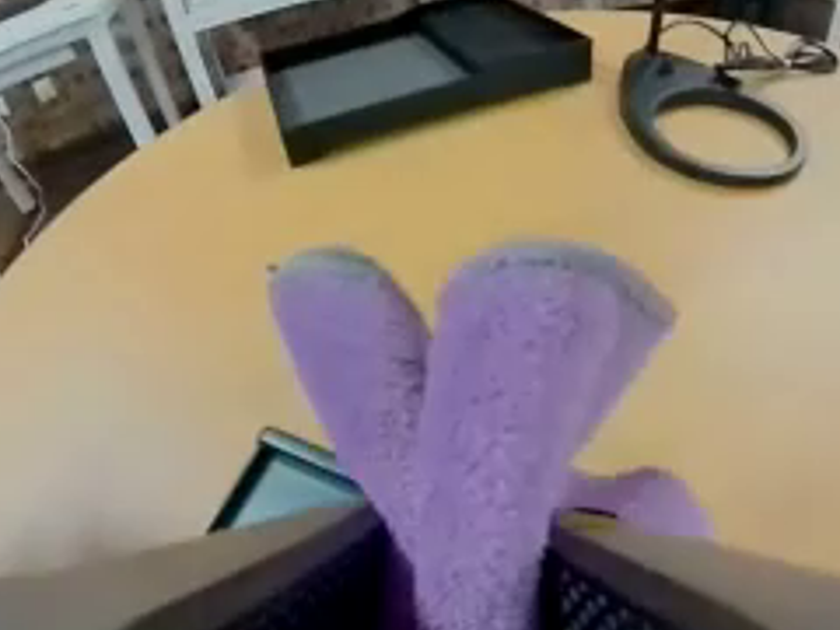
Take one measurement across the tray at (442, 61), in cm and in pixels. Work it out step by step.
Actual size ≈ 31.9 cm
Edge pixels: (273, 110), (565, 25)
Apparent size = √((565 - 273)² + (110 - 25)²) = 304 px
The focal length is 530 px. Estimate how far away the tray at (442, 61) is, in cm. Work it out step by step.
Depth = focal length × actual size / apparent size = 530 × 31.9 / 304 = 55.6 cm
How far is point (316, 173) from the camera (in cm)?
43.2
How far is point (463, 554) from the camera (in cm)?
7.9
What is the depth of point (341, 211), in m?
0.39
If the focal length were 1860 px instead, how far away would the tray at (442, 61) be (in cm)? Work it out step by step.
Depth = focal length × actual size / apparent size = 1860 × 31.9 / 304 = 195.2 cm
